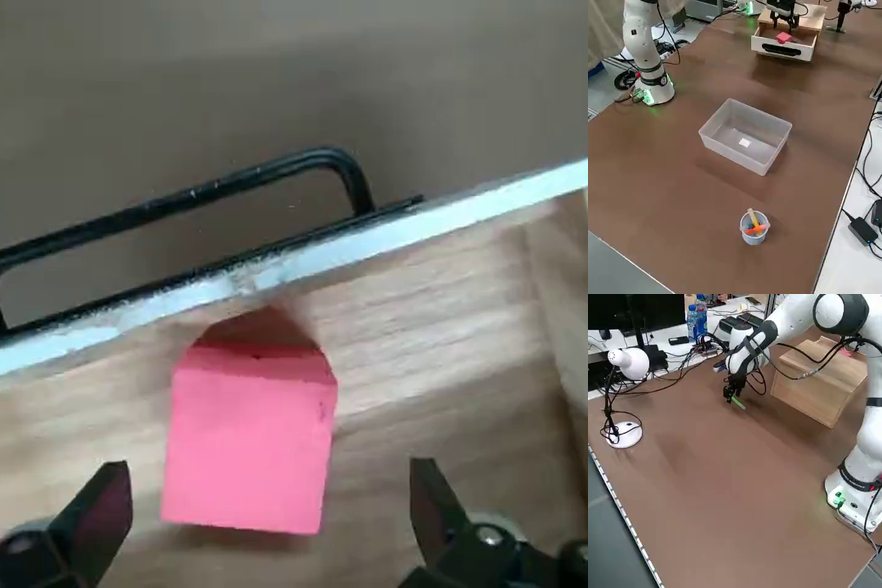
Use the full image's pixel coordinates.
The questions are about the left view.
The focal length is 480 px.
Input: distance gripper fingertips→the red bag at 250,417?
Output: My estimate: 0.8 in.
